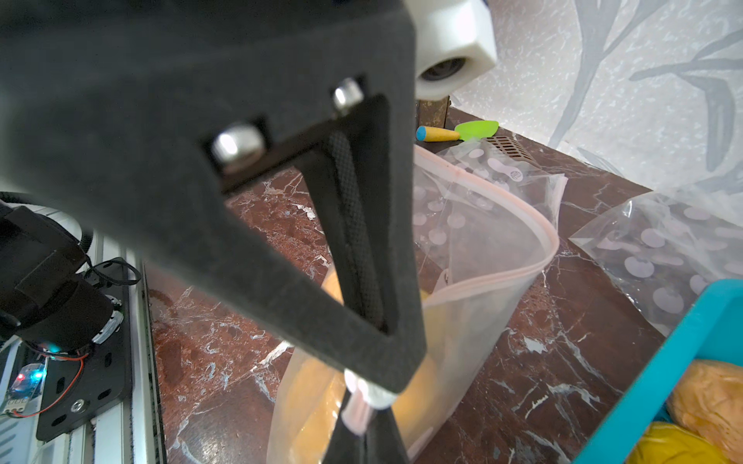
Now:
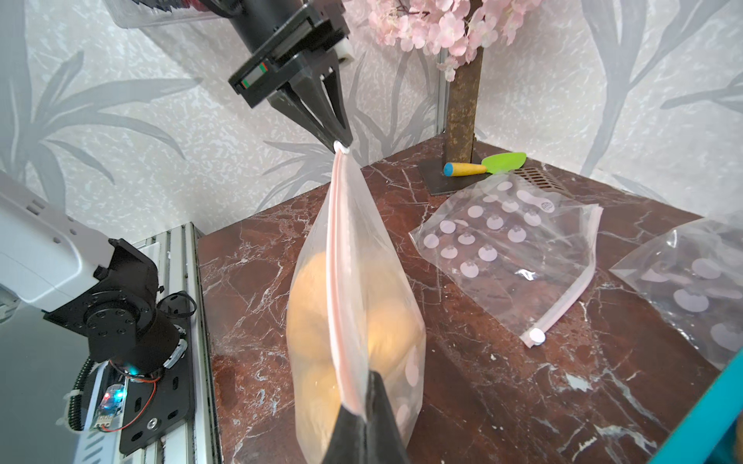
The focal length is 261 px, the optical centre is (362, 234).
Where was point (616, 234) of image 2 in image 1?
[577, 205]
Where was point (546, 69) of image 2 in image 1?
[525, 32]
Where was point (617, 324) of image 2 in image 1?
[573, 290]
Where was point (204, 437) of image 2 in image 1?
[143, 416]
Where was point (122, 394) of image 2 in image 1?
[41, 375]
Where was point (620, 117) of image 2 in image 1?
[591, 88]
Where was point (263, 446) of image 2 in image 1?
[212, 422]
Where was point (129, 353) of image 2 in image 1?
[44, 328]
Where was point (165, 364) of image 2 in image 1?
[94, 340]
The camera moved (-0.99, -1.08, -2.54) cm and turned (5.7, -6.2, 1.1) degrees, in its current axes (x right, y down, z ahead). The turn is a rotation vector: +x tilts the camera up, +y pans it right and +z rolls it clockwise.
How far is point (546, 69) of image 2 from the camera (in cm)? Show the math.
Same point in image 1: (525, 32)
Lens distortion: small, but non-square pixels can throw off triangulation
Estimated depth ≈ 52.3 cm
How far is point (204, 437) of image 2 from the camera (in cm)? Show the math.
Same point in image 1: (143, 416)
Lens distortion: small, but non-square pixels can throw off triangulation
Estimated depth ≈ 27.1 cm
